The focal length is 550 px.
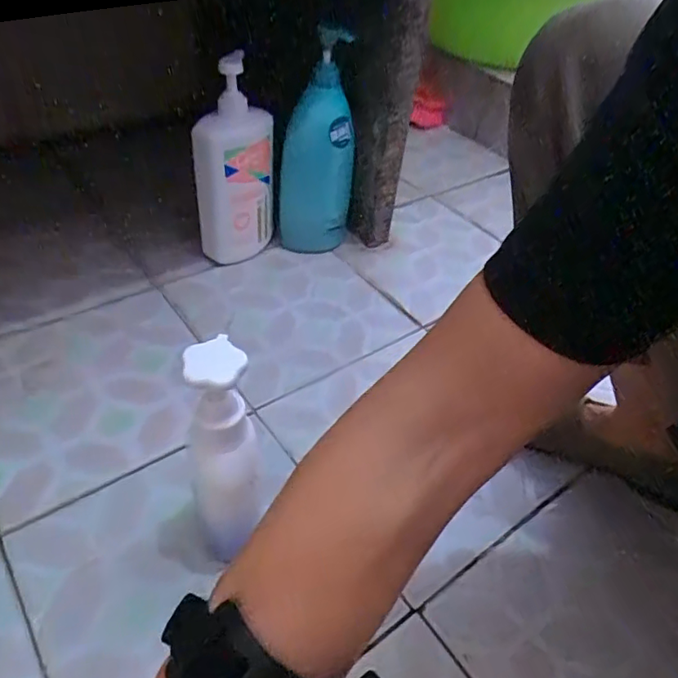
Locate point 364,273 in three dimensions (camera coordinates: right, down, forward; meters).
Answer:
(0.035, -0.089, 0.743)

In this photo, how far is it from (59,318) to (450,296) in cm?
47.9

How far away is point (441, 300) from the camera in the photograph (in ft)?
2.352

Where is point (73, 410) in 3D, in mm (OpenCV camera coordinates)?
(-268, 72, 556)

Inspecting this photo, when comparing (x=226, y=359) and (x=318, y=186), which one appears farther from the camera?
(x=318, y=186)

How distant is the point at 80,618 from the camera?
426 mm

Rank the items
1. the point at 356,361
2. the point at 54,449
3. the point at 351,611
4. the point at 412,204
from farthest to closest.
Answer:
the point at 412,204
the point at 356,361
the point at 54,449
the point at 351,611

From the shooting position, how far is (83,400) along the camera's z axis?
563 mm

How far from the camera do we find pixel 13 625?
0.417 meters

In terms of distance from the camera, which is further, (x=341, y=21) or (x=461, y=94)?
(x=461, y=94)

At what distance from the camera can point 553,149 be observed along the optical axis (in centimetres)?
35.6

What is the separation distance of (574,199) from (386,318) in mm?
342

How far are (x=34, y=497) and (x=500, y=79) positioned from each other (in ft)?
3.013

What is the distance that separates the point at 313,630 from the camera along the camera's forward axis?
21.8cm

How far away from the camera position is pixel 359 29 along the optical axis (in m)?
0.565

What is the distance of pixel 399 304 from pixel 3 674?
0.530 meters

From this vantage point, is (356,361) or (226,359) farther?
(356,361)

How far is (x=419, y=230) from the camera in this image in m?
0.808

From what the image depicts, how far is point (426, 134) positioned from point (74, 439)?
0.703 meters

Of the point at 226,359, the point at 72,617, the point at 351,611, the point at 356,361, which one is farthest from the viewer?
the point at 356,361

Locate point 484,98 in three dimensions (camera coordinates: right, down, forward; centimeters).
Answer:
(25.0, -41.2, 94.4)

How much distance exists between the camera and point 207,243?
0.683 metres

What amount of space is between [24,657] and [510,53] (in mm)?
1062
